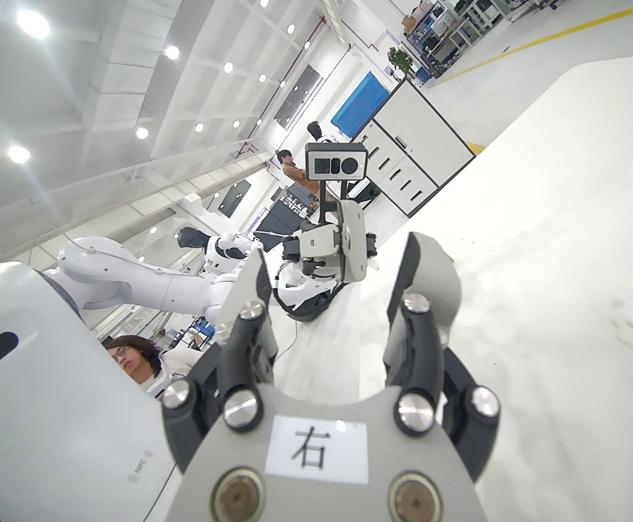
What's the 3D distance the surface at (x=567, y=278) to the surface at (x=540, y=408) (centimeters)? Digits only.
12.5
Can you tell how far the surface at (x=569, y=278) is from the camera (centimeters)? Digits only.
21.7
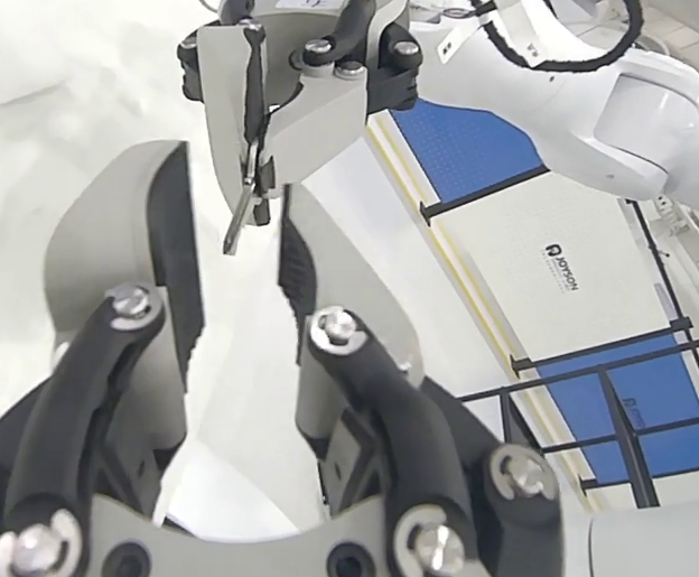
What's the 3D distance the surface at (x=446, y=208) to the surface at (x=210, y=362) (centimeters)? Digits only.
366.5
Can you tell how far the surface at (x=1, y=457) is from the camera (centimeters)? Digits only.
7.3
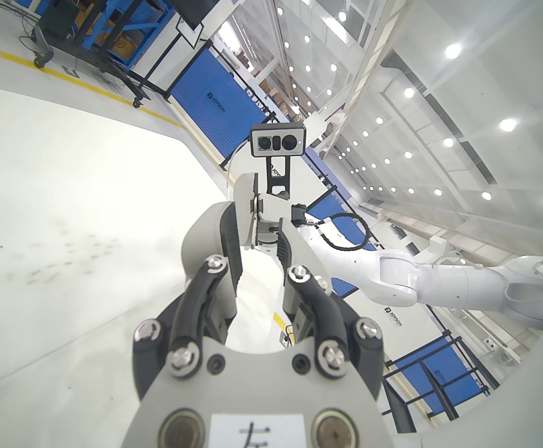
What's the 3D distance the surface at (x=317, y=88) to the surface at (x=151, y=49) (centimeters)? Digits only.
500.3
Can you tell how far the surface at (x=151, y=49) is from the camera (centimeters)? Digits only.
250.9
